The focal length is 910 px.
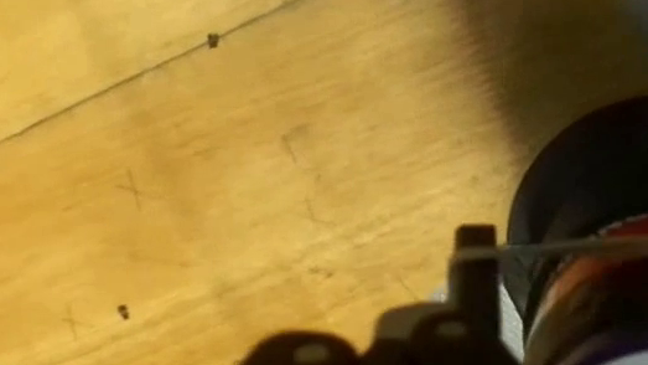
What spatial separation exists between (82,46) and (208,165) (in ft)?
0.196

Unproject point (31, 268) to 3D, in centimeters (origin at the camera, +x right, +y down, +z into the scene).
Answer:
(-11.0, 3.3, 37.2)

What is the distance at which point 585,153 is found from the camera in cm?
26.9

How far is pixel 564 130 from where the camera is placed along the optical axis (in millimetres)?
285

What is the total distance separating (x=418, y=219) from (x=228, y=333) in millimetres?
90

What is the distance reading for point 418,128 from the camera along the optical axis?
30.1cm

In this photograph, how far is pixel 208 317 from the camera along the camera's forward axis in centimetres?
35.4

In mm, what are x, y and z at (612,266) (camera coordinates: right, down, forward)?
(65, 19, 198)

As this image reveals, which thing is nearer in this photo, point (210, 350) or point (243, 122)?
point (243, 122)

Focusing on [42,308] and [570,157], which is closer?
[570,157]

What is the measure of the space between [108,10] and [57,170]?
0.066 metres

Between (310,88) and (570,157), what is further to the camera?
(310,88)

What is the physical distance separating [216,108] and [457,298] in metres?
0.198

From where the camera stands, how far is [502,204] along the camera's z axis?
11.85 inches

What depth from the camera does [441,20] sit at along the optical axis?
28.6 centimetres

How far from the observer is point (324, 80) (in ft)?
1.006

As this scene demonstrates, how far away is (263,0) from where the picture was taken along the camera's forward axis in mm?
304
